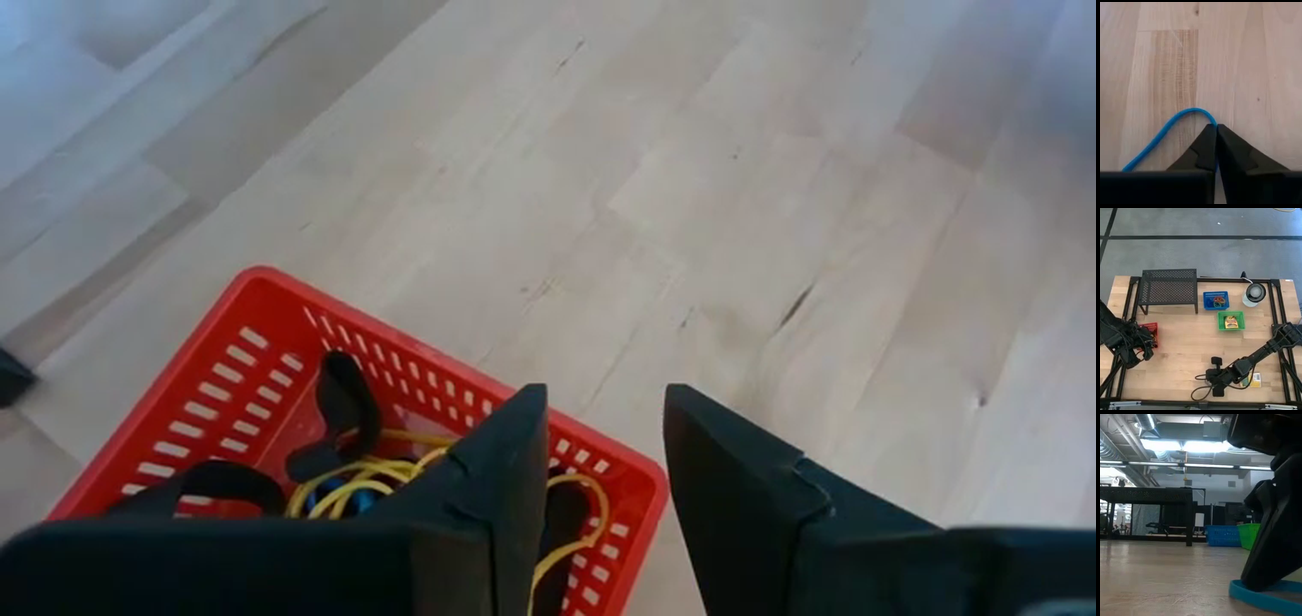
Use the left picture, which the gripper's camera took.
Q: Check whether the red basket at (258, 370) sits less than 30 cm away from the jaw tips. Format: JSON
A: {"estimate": true}
